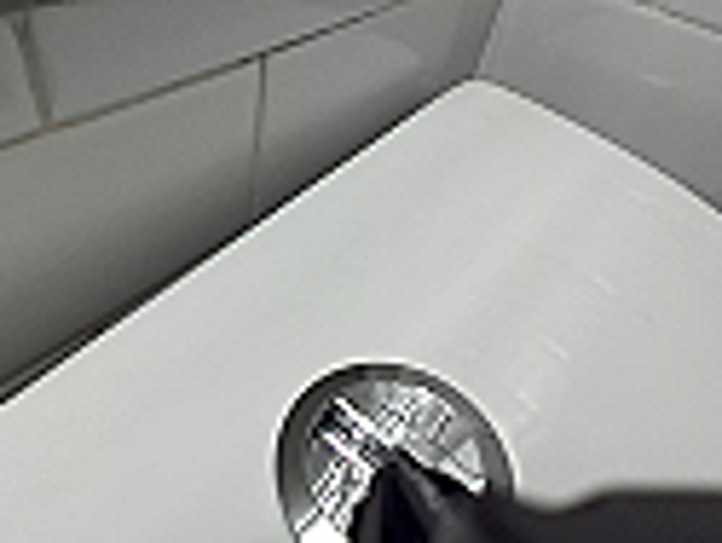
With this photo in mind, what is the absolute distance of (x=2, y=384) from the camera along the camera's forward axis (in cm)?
20.1

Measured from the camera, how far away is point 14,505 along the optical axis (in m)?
0.152

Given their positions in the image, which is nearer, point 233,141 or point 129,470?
point 129,470

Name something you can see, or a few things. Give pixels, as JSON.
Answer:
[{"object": "round shiny flush button", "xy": [395, 441]}]

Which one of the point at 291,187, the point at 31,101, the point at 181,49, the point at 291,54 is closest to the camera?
the point at 31,101

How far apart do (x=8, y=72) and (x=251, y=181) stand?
13.2 centimetres

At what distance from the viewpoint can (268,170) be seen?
0.272 m

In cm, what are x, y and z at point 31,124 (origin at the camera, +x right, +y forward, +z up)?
(-10.3, 15.4, 4.6)

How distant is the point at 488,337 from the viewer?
0.839 feet

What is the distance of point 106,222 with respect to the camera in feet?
0.658

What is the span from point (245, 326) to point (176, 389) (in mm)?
42

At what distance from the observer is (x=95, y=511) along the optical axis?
16.1 centimetres

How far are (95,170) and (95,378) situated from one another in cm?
7.8

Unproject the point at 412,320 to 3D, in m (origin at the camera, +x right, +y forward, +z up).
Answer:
(0.024, 0.250, -0.023)

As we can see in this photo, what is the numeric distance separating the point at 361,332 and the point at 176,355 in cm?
8.3

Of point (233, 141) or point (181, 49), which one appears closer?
point (181, 49)

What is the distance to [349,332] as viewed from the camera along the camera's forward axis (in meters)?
0.238

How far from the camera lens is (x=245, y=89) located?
224mm
